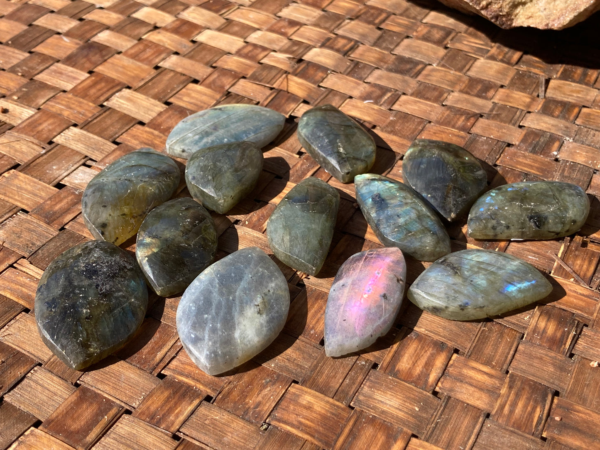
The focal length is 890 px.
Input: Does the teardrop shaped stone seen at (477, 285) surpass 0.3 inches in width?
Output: Yes.
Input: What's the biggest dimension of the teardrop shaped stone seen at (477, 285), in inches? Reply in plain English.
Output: 1.6 inches end to end.
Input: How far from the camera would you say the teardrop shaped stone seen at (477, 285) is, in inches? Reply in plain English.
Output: Estimated at 10.0 inches.
